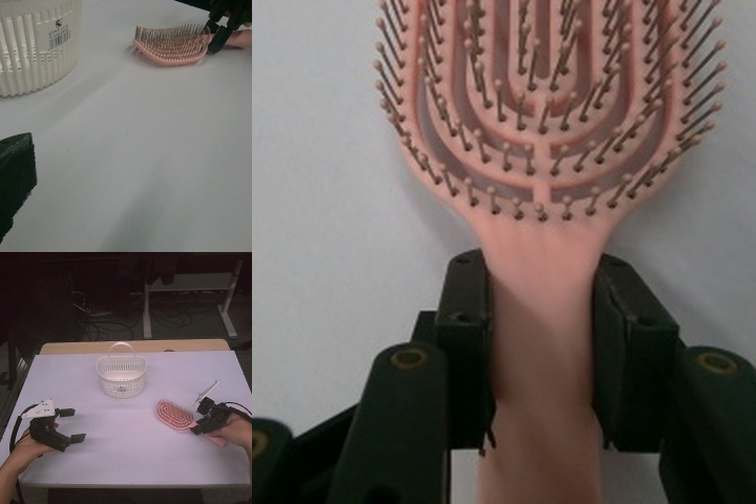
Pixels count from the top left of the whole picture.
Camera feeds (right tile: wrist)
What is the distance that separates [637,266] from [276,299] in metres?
0.091

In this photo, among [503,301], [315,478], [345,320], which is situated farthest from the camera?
[345,320]

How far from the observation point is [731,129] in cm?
11.0

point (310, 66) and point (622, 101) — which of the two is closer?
point (622, 101)

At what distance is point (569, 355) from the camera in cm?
8.1

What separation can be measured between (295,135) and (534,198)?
7.4 cm

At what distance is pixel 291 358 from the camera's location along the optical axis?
0.113 m

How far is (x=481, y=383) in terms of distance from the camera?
72mm

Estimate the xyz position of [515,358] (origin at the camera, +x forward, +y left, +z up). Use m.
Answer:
(0.081, -0.002, -0.019)

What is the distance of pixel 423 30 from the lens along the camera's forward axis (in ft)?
0.288

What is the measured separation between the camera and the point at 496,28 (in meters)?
0.087

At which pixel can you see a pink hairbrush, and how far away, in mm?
(549, 116), 84 mm

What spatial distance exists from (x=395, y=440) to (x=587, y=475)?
0.044 metres

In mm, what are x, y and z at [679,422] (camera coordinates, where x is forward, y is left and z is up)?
(68, -26, -25)

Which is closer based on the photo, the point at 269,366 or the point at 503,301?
the point at 503,301

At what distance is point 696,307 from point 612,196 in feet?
0.144

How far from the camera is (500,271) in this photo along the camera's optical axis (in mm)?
81

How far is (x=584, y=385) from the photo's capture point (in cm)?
8.2
